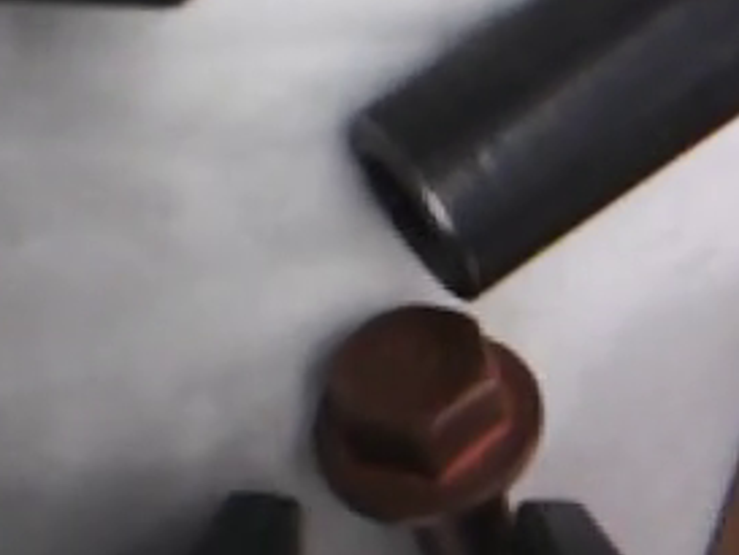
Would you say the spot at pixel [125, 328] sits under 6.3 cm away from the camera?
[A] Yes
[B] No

B

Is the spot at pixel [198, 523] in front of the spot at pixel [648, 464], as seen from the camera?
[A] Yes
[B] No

A

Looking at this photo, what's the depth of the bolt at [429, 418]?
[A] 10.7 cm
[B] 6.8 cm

A

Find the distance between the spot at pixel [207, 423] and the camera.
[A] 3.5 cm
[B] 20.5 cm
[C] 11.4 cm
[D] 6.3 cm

C

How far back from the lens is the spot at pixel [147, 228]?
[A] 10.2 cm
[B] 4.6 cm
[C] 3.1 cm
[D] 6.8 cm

A

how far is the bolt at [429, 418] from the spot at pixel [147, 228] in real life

2.7 cm

